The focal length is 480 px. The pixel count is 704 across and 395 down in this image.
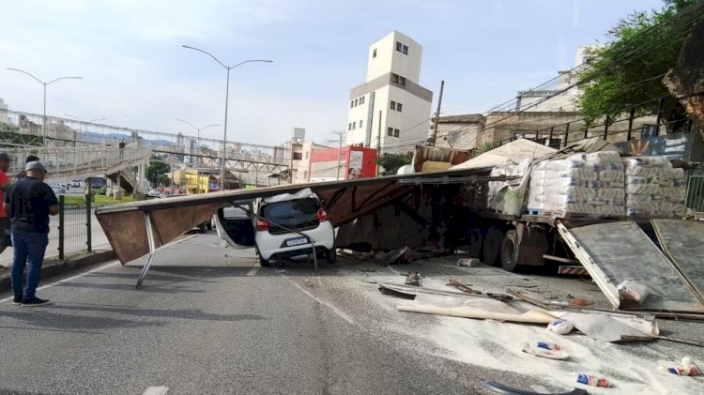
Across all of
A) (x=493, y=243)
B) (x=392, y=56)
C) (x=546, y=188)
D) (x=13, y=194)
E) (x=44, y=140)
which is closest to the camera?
(x=13, y=194)

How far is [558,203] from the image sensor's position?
9188mm

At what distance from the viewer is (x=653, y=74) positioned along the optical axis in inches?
803

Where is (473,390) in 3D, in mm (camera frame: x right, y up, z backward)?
(999, -1588, -3975)

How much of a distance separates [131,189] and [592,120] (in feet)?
136

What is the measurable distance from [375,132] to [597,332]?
5754 cm

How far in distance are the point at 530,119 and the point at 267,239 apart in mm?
33582

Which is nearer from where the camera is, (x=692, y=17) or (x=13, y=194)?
(x=13, y=194)

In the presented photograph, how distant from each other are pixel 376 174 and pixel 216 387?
44.8m

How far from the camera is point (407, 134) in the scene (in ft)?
209

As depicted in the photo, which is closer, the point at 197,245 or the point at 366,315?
the point at 366,315

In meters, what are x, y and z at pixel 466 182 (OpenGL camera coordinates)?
(3.10, 0.40, -13.03)

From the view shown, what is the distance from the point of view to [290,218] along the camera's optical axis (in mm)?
10352

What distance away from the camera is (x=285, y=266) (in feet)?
35.9

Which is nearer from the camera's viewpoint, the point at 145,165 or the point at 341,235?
the point at 341,235

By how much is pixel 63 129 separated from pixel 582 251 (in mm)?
79137

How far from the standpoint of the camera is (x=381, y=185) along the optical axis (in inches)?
514

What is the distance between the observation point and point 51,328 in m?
5.43

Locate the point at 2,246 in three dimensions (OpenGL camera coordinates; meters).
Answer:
(-5.46, -0.76, -7.55)

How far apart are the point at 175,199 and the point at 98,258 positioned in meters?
2.33

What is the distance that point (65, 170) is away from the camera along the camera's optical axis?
3011 centimetres

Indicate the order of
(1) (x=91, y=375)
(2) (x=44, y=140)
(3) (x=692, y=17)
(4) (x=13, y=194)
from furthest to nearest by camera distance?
(2) (x=44, y=140), (3) (x=692, y=17), (4) (x=13, y=194), (1) (x=91, y=375)

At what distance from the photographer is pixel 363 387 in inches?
157
